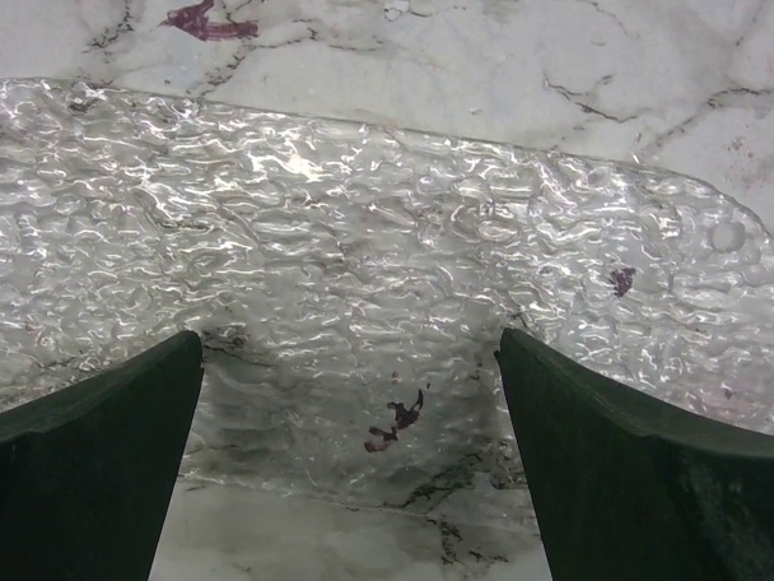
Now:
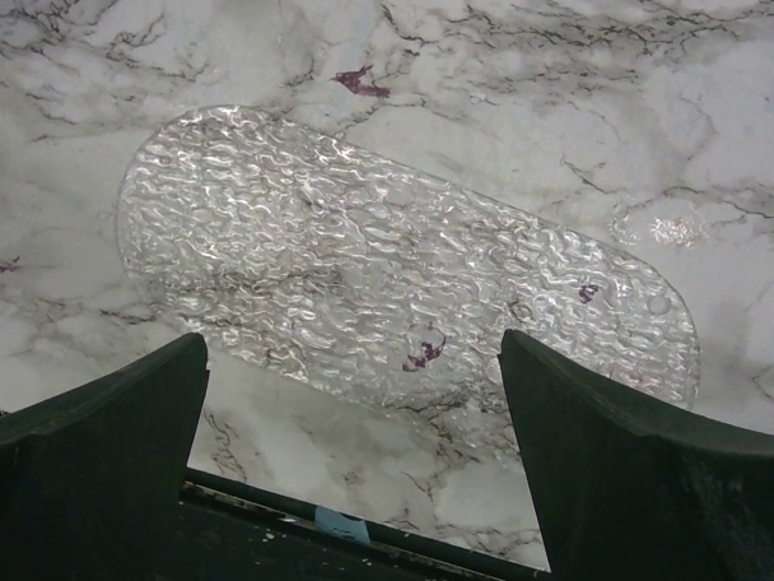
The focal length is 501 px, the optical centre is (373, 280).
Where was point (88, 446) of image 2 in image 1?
on the gripper
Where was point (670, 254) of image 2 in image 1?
[734, 191]
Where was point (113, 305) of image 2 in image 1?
out of view
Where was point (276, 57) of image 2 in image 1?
[67, 5]
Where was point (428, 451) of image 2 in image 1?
[429, 561]
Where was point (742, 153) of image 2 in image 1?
out of view
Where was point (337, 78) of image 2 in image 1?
[171, 20]
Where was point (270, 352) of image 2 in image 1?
hidden
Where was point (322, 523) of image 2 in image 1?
out of view
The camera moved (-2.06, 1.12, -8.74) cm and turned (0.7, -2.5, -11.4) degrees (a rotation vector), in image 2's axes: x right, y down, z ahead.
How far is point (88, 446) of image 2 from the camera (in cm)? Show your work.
In image 1: it moves with the camera, so can't triangulate
Depth ≈ 8.7 cm
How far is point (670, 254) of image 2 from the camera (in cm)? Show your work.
In image 1: (734, 191)
Lens distortion: small
With the camera's turn undone = (734, 191) rotated by (-0.7, 2.5, 11.4) degrees = (778, 272)
Shift in x = 778 − 670 = 108 px
Pixels from centre = 778 − 373 = 405 px
Depth = (focal length × move right − pixels from centre × move ahead) ÷ shift = (501 × (-2.06) − 405 × (-8.74)) ÷ 108 = (-1032.06 − (-3539.7)) ÷ 108 = 2507.64 ÷ 108 = 23.2 cm
